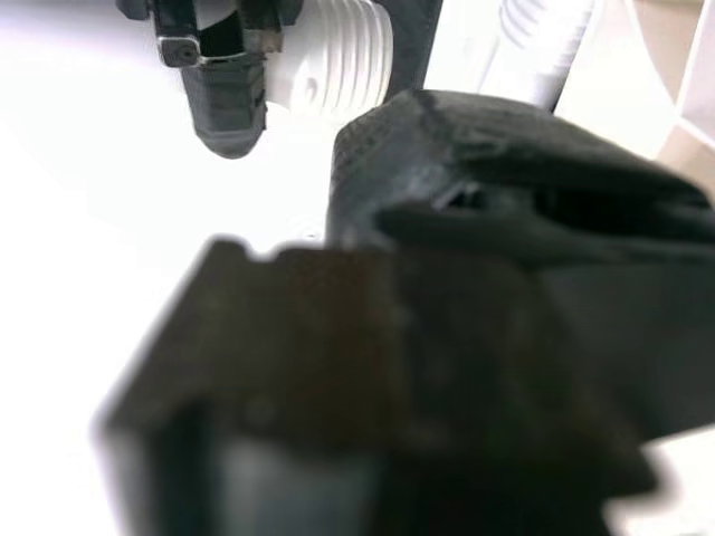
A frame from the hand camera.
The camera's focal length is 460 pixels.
What's the depth to the point at <410, 276>? Round it. Tell me briefly. -> Somewhere near 7 centimetres.
From the camera's point of view, which is nearer: the point at <507, 163> or the point at <323, 317>? Answer in a sentence. -> That would be the point at <323, 317>.
From the point at <612, 404>, how far is the point at <464, 212>? Round it. Answer in a sentence. -> It's about 3 centimetres.
Is the point at <612, 404> at less than 10 centimetres from the camera? (Y/N) -> Y
Can you tell how far the point at <464, 212> is from the camera? Round it. Tell me briefly. -> Estimated at 7 centimetres.
I need the actual distance from the point at <410, 276> to the point at <380, 132>, not the on-screen one. Round it. Tell me briefly. -> Straight line: 7 centimetres.
